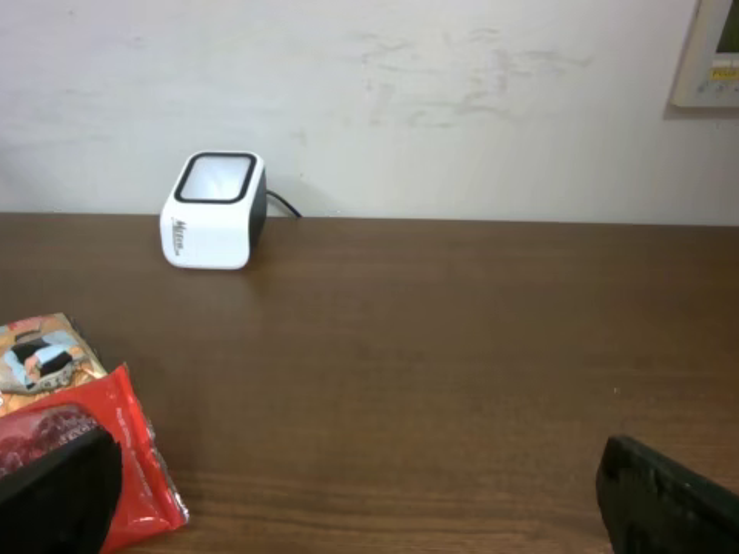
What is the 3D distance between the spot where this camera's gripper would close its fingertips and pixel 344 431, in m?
0.238

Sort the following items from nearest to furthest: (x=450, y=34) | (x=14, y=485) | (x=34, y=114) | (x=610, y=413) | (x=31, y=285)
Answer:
1. (x=14, y=485)
2. (x=610, y=413)
3. (x=31, y=285)
4. (x=450, y=34)
5. (x=34, y=114)

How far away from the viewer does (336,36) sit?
537 mm

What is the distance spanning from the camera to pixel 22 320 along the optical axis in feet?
1.387

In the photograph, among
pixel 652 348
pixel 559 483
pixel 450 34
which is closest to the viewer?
pixel 559 483

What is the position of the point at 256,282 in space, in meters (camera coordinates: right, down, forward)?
(-0.111, 0.005, 0.486)

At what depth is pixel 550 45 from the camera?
1.782 ft

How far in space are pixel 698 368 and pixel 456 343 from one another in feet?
0.604

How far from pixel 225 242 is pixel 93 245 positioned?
180mm

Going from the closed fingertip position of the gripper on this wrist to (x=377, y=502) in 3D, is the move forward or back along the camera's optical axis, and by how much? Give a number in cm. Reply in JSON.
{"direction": "forward", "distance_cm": 18.3}

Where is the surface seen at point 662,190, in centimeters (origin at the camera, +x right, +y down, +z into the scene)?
(36.3, -10.8, 62.3)

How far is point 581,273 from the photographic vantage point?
517 mm

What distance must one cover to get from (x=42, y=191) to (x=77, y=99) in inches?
5.40

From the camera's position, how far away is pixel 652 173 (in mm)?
613

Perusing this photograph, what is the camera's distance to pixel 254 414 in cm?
33.3

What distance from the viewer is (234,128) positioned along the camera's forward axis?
23.05 inches

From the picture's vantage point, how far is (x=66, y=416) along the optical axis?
27.7 centimetres

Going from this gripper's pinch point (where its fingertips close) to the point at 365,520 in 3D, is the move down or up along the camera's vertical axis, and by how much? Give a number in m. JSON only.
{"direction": "down", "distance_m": 0.096}

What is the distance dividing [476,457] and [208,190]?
365 millimetres

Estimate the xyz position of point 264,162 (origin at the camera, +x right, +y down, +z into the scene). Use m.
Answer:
(-0.129, -0.140, 0.606)

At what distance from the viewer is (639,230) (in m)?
0.615

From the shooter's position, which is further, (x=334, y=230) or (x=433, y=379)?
(x=334, y=230)

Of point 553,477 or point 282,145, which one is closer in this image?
point 553,477

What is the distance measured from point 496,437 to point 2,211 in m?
0.666

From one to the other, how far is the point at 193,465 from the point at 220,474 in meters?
0.019

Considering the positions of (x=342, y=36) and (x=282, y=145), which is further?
(x=282, y=145)

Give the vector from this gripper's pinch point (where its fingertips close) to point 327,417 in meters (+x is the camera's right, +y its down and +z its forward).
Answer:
(-0.026, 0.060, 0.239)
